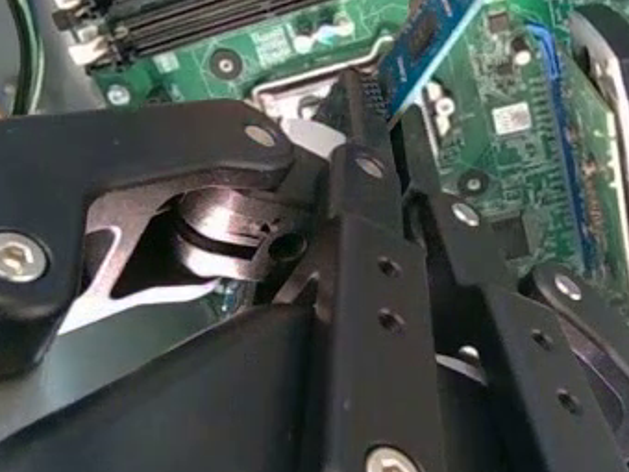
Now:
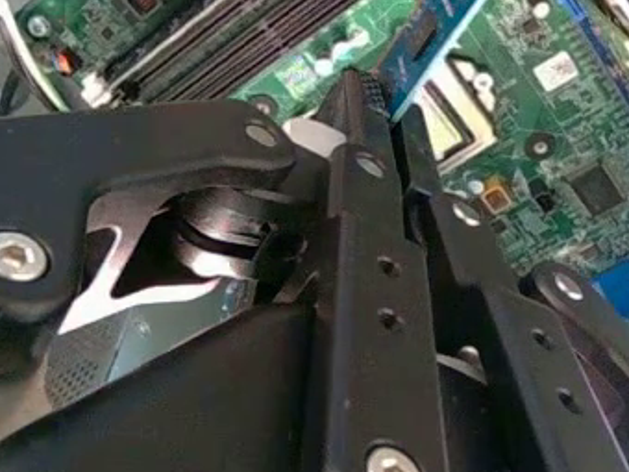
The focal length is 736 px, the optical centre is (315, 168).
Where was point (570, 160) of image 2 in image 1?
[496, 203]
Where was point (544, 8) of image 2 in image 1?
[526, 57]
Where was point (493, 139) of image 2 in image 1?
hidden
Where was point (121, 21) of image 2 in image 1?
out of view
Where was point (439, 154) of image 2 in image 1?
hidden
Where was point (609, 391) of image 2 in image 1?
on the gripper
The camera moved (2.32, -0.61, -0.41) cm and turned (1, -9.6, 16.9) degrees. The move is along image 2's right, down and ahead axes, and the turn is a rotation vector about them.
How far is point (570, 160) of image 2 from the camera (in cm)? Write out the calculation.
Same point in image 1: (496, 203)
Lens distortion: small
Corrected for the turn = (496, 203) rotated by (-1, 9.6, -16.9) degrees = (637, 142)
Shift in x = 637 - 570 = 67 px
Pixels from centre = 637 - 315 = 322 px
Depth = (focal length * move right - pixels from centre * move ahead) / shift = (736 * 2.32 - 322 * (-0.41)) / 67 = (1707.52 - (-132.02)) / 67 = 1839.54 / 67 = 27.5 cm
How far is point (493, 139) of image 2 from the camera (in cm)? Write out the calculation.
Same point in image 1: hidden, so can't triangulate
Depth ~ 27.2 cm
